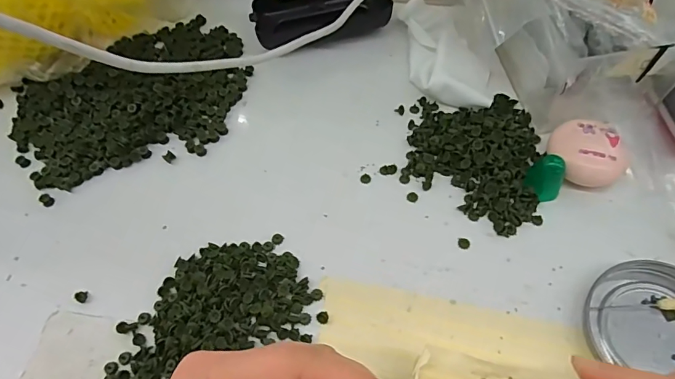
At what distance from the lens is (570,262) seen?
0.27m

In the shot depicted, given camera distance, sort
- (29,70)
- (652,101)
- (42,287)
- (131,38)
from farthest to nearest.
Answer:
(131,38), (29,70), (652,101), (42,287)

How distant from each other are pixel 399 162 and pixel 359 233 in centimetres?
6.0

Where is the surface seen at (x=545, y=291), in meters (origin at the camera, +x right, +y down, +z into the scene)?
(0.123, 0.061, 0.262)

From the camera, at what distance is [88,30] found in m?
0.36

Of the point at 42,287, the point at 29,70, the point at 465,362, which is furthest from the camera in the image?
the point at 29,70

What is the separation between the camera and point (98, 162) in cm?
32.1

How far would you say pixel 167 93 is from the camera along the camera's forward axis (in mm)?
339

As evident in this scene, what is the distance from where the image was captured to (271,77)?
1.187ft

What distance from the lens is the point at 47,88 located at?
0.35 m

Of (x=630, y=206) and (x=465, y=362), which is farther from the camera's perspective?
(x=630, y=206)

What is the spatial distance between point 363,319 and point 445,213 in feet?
0.29

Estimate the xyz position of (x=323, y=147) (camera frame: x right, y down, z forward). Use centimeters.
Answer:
(-1.0, -3.0, 32.5)

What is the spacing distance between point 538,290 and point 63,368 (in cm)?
27.8

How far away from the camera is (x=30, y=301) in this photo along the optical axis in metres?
0.28

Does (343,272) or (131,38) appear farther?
(131,38)

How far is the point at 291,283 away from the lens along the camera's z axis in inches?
10.55

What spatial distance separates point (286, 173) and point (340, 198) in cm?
4.3

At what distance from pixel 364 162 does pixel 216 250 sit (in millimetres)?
116

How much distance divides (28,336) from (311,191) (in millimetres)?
190

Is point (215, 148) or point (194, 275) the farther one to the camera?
point (215, 148)

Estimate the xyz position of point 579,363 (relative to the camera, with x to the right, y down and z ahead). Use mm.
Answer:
(95, 69, 174)

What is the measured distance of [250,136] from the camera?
333 millimetres
